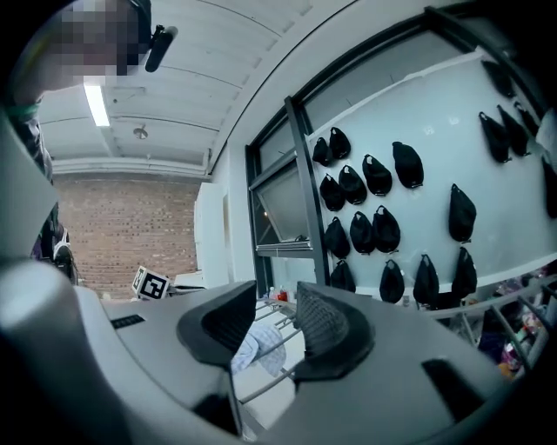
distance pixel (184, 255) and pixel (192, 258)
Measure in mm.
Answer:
147 mm.
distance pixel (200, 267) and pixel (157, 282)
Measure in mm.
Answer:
2142 mm.
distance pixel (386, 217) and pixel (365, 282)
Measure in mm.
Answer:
429 mm.
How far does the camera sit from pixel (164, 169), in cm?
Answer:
183.9 cm.
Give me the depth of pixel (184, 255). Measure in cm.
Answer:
203.4 cm.
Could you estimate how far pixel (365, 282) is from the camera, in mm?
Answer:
696 mm.
